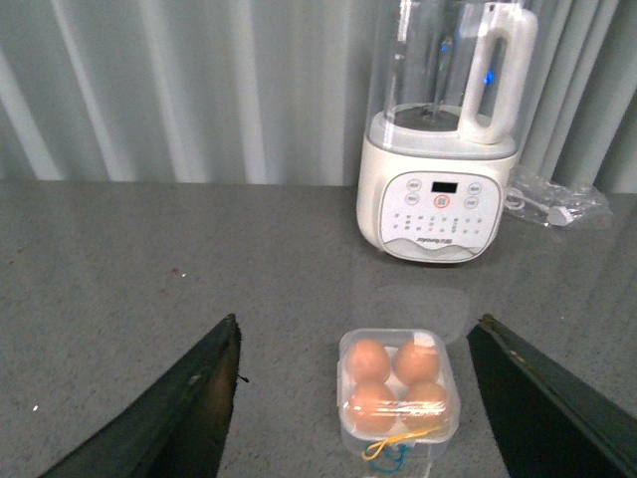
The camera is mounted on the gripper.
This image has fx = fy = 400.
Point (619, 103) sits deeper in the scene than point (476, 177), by 185 millimeters.
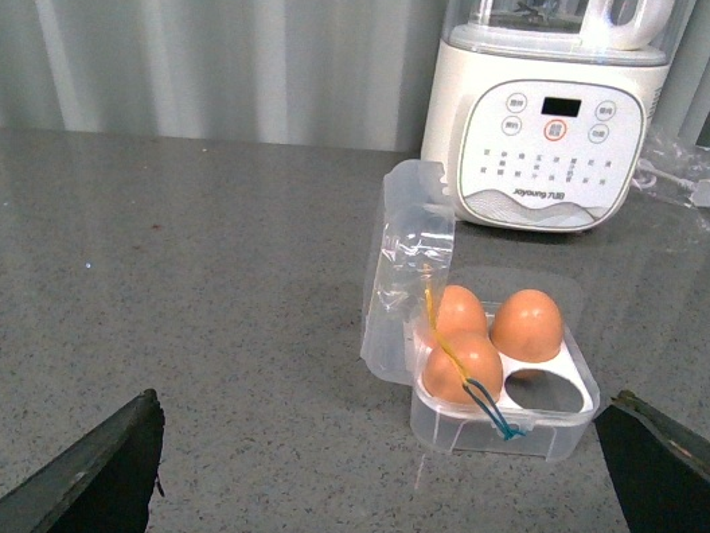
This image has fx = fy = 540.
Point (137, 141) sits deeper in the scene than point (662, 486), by 657 millimeters.
